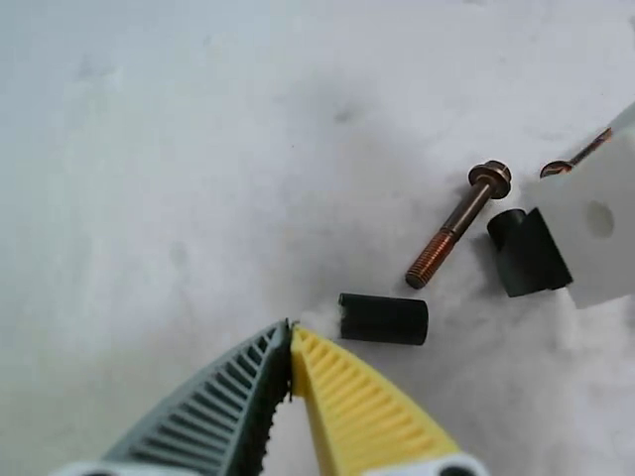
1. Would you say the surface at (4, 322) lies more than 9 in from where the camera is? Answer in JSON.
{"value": false}
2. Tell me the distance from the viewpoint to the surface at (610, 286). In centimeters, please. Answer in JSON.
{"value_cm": 11.8}
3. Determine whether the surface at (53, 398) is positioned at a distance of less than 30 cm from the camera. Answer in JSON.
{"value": true}
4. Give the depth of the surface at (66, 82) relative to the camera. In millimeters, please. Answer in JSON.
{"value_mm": 243}
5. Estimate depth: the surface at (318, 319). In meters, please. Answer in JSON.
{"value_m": 0.182}
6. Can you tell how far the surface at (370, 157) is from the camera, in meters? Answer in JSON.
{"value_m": 0.226}
